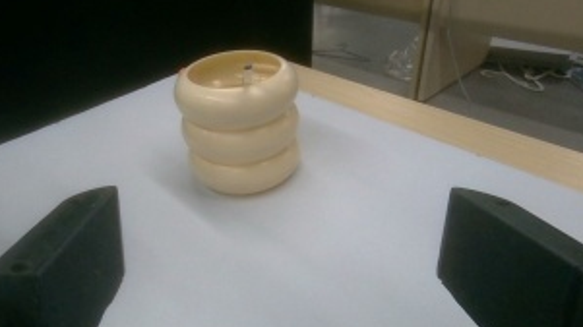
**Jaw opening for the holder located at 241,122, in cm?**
9.5 cm or so.

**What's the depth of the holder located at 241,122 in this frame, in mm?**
I'd estimate 322 mm.

